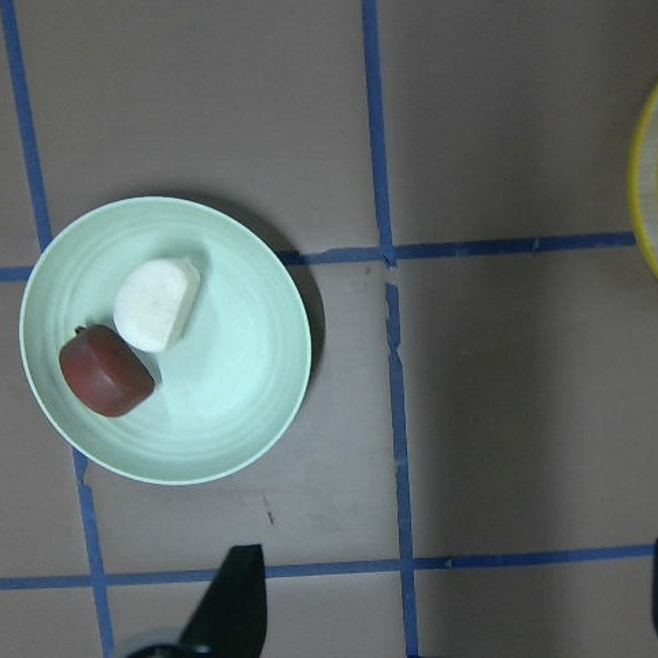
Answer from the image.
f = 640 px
Where is the green plate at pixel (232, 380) left-right relative to the gripper fingers, and how far, in cm? Return JSON. Positive means right.
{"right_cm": -14.2}
What's the camera depth reading for the green plate, in cm? Return JSON.
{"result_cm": 46.7}
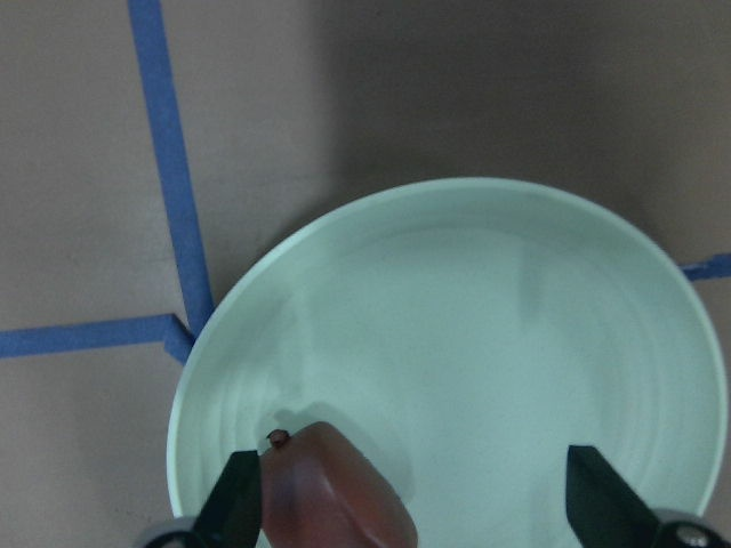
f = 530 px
Where is the plate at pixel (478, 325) left-right relative to the gripper fingers, and how far, in cm? Return JSON. Use signs: + is right.
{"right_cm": 2.8}
What's the camera depth reading for the plate, in cm? Return JSON.
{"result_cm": 20.0}
